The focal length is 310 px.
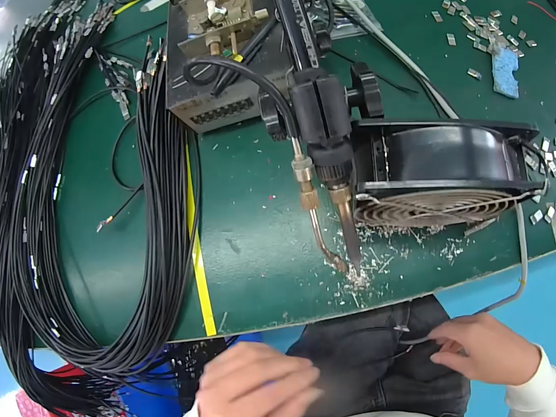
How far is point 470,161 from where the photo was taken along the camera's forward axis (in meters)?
0.16

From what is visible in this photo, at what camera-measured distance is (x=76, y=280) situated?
33.7cm

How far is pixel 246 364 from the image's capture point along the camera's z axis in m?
0.22

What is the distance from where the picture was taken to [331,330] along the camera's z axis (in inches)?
16.09

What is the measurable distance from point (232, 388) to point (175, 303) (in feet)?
0.35

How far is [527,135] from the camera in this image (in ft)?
0.46

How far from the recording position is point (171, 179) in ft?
0.98

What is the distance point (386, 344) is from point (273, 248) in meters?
0.26

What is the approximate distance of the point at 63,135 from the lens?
14.73 inches

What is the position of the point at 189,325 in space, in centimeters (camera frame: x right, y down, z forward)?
(-8.7, 11.3, 28.2)

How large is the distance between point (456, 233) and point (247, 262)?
19.0 cm

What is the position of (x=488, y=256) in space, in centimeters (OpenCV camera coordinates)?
(18.6, 3.9, 23.0)

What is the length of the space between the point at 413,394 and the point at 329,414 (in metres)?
0.13

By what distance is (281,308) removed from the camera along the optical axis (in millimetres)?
266

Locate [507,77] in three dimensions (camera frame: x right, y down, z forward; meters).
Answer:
(0.239, -0.144, 0.243)

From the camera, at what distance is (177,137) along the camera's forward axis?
312 millimetres
